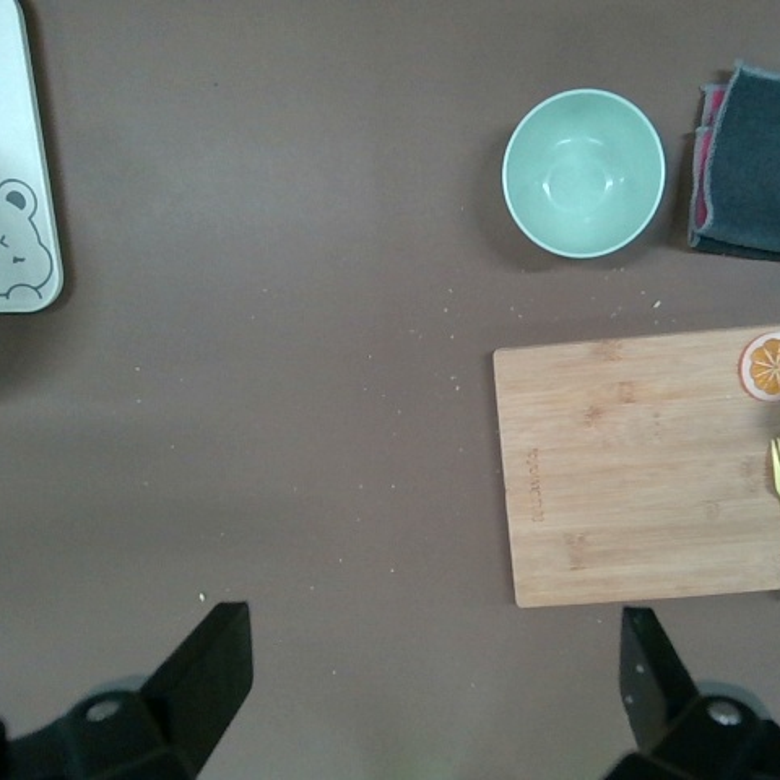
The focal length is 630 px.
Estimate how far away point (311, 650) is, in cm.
61.0
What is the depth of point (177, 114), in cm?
51.9
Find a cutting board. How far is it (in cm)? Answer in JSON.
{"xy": [691, 465], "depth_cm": 54.3}
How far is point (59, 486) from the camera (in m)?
0.58
